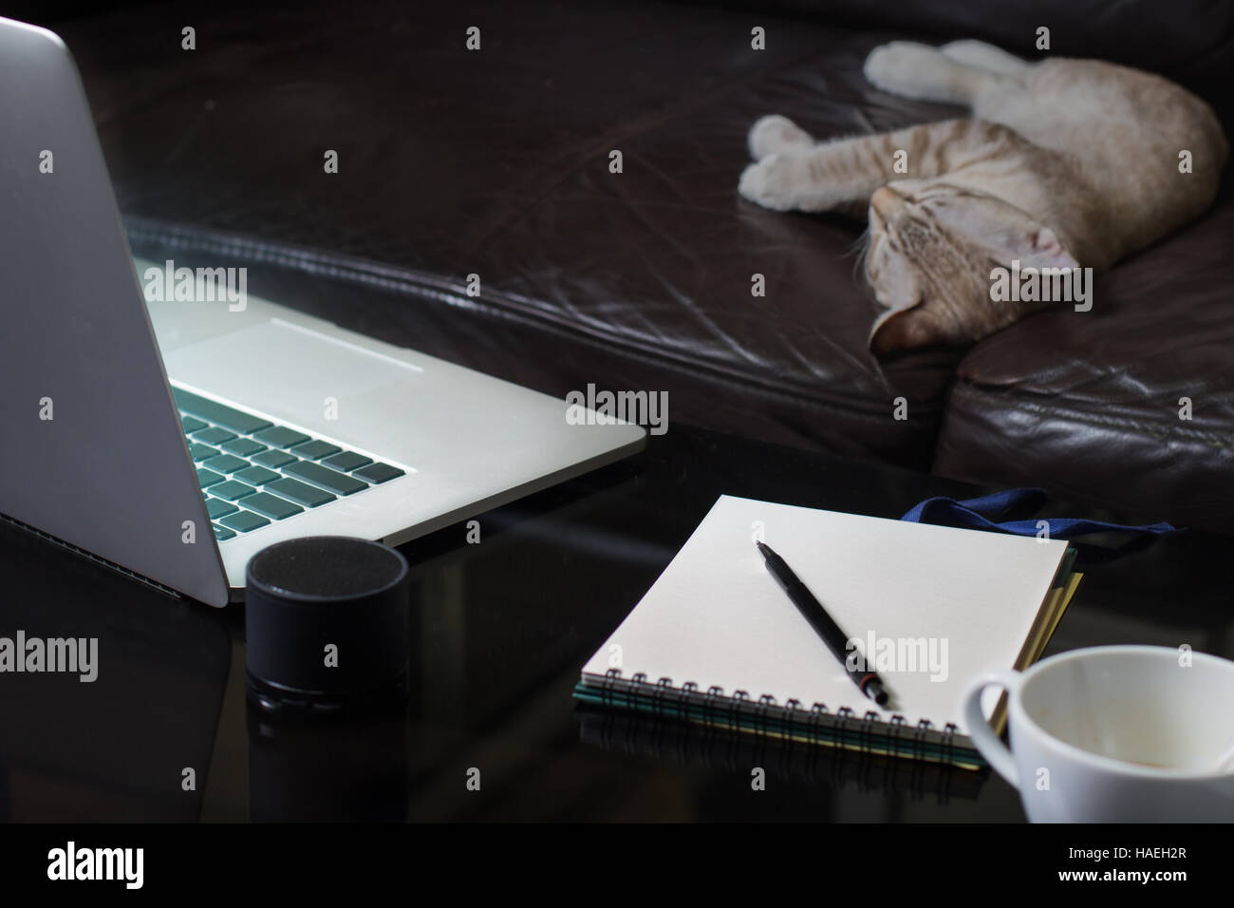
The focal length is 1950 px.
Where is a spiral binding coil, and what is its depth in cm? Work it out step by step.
Location: (780, 717)
Edges: (580, 687), (980, 761)
Size in pixels = sqrt((980 - 580)^2 + (761 - 687)^2) = 407 px
Actual size: about 16.9 cm
Depth = focal length * actual size / size in pixels = 1950 * 16.9 / 407 = 81.0 cm
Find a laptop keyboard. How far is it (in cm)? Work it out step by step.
Location: (266, 467)
Edges: (189, 450), (401, 475)
Size in pixels = sqrt((401 - 189)^2 + (475 - 450)^2) = 213 px
Actual size: about 10.9 cm
Depth = focal length * actual size / size in pixels = 1950 * 10.9 / 213 = 99.8 cm
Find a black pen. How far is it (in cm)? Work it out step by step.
Location: (822, 623)
Edges: (757, 542), (885, 705)
Size in pixels = sqrt((885 - 757)^2 + (705 - 542)^2) = 207 px
Actual size: about 9.0 cm
Depth = focal length * actual size / size in pixels = 1950 * 9.0 / 207 = 84.8 cm
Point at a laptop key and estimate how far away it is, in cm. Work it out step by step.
Location: (218, 413)
Edges: (172, 393), (264, 427)
Size in pixels = sqrt((264 - 172)^2 + (427 - 393)^2) = 98 px
Actual size: about 5.3 cm
Depth = focal length * actual size / size in pixels = 1950 * 5.3 / 98 = 105.5 cm
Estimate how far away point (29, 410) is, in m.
0.886
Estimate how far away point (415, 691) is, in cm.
84.1
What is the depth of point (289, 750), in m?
0.798
